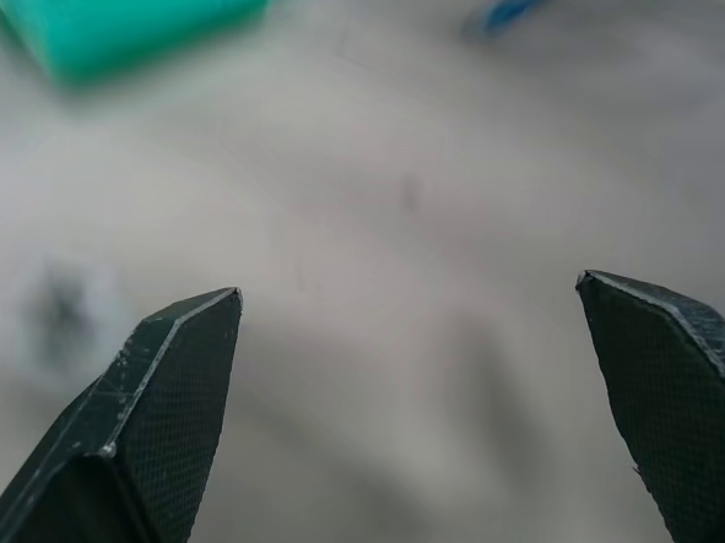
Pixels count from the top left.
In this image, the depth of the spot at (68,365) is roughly 10.4 cm.
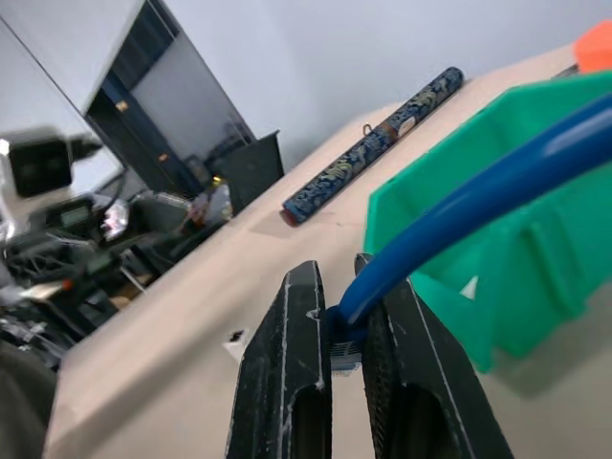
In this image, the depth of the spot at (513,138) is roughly 27.5 cm.
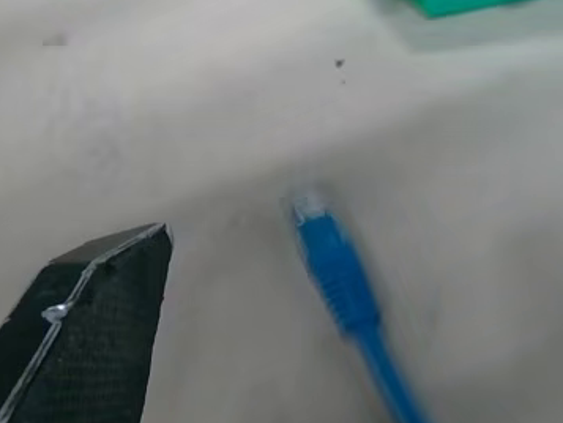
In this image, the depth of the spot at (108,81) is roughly 19.1 cm.
